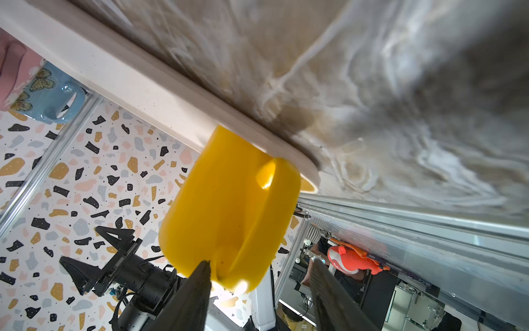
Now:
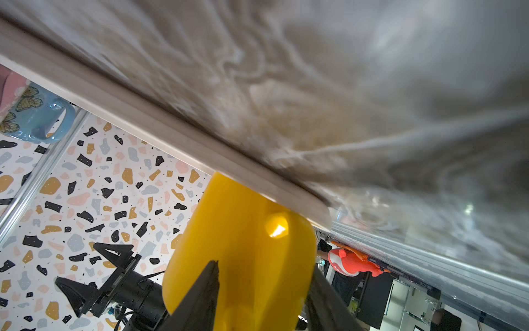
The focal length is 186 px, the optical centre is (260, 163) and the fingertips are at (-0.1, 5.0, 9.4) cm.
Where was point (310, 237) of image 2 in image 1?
[295, 178]
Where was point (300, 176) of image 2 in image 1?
[287, 126]
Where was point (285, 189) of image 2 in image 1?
[276, 142]
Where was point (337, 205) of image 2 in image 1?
[324, 163]
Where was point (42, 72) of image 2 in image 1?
[54, 16]
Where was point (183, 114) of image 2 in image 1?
[181, 63]
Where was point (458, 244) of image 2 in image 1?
[429, 180]
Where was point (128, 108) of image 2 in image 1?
[129, 54]
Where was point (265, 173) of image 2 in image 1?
[257, 127]
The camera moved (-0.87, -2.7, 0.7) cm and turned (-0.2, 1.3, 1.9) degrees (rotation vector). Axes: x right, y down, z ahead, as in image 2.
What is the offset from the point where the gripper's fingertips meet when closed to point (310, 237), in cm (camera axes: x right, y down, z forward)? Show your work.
Match in image 1: (295, 178)
Lens distortion: small
Corrected for the turn = (295, 178) rotated by (0.2, -1.3, -1.9) degrees = (291, 176)
Disparity in y = 176 − 237 = -61 px
Pixels from centre = 176 − 163 = 13 px
Depth = (focal length × move down − pixels from centre × move ahead) / disparity = (186 × (-2.7) − 13 × 0.7) / (-61) = (-502.2 − 9.1) / (-61) = -511.3 / (-61) = 8.4 cm
Right of the camera ≈ 2.3 cm
Down from the camera ≈ 3.1 cm
From the fingertips = (right, down, depth) − fingertips = (2.3, 3.1, 8.4) − (-0.1, 5.0, 9.4) = (2.4, -1.9, -1.0) cm
If I closed now, would that point be between the fingertips? no
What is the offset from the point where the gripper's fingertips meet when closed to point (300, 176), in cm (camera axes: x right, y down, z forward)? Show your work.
Match in image 1: (287, 126)
Lens distortion: small
Corrected for the turn = (287, 126) rotated by (0.2, -1.3, -1.9) degrees = (281, 125)
Disparity in y = 125 − 176 = -51 px
Pixels from centre = 125 − 163 = -38 px
Depth = (focal length × move down − pixels from centre × move ahead) / disparity = (186 × (-2.7) − (-38) × 0.7) / (-51) = (-502.2 − (-26.6)) / (-51) = -475.6 / (-51) = 9.3 cm
Right of the camera = (x − centre x) × depth / focal length = (300 − 260) × 9.3 / 186 = 2.0 cm
Down from the camera = (y − centre y) × depth / focal length = (176 − 163) × 9.3 / 186 = 0.7 cm
From the fingertips = (right, down, depth) − fingertips = (2.0, 0.7, 9.3) − (-0.1, 5.0, 9.4) = (2.1, -4.3, -0.1) cm
If I closed now, would that point be between the fingertips? no
